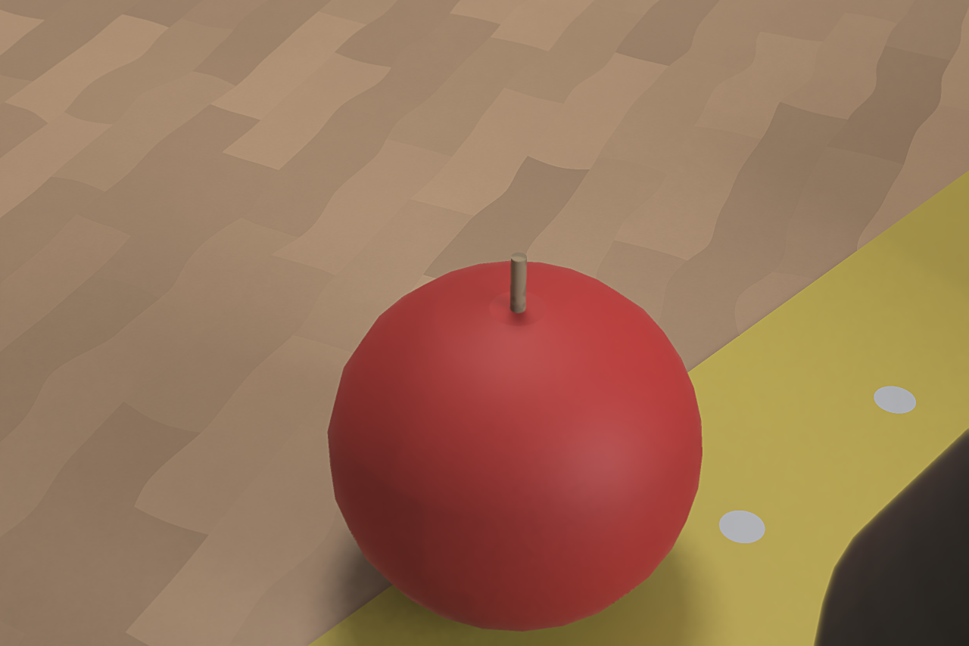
Question: how far between point x=844, y=541 and point x=531, y=605
(in cm)
Answer: 7.4 cm

Question: In this image, is point x=440, y=593 over 57 cm away from the camera?
Answer: No

Question: Along the camera's viewing axis, how much farther is point x=297, y=135 than point x=844, y=541 in cm?
Answer: 11.2 cm

